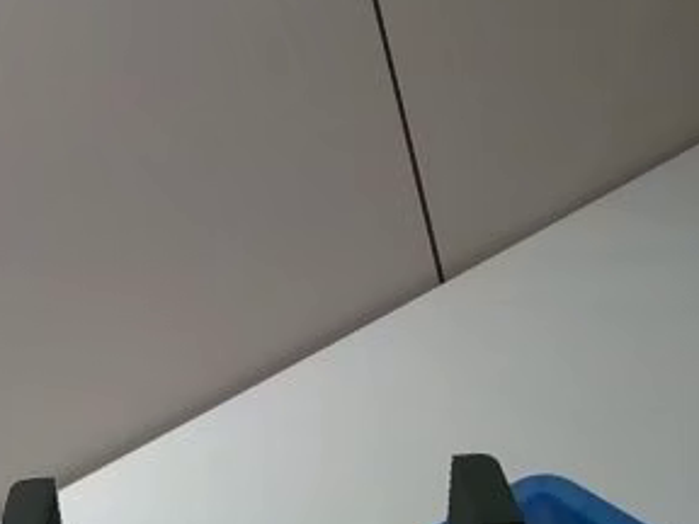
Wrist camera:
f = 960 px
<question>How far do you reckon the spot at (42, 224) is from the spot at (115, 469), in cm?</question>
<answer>approx 15.3 cm</answer>
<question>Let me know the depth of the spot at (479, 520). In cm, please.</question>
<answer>I'd estimate 16.9 cm.</answer>
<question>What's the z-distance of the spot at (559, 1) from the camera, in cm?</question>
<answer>I'd estimate 68.3 cm.</answer>
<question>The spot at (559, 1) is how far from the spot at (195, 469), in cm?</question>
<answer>Around 40.4 cm, point to point.</answer>
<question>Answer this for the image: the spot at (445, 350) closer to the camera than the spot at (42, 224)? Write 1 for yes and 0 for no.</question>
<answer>0</answer>
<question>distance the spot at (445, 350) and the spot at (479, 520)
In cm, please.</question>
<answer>Estimated: 43.1 cm.</answer>
